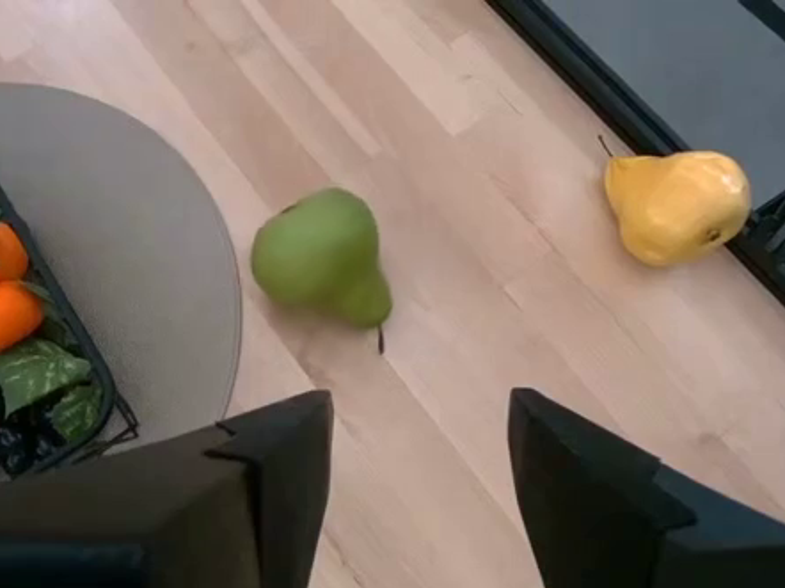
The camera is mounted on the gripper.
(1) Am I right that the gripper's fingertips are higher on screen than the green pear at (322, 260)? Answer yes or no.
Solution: no
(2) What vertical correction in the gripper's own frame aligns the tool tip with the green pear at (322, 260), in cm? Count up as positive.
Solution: -3.1
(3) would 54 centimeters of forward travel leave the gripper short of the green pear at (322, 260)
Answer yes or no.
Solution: no
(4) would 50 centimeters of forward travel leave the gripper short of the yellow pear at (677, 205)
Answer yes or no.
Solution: no
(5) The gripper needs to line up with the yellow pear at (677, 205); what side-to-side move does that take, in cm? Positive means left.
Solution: -18.6
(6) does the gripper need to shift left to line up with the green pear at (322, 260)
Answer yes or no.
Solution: yes
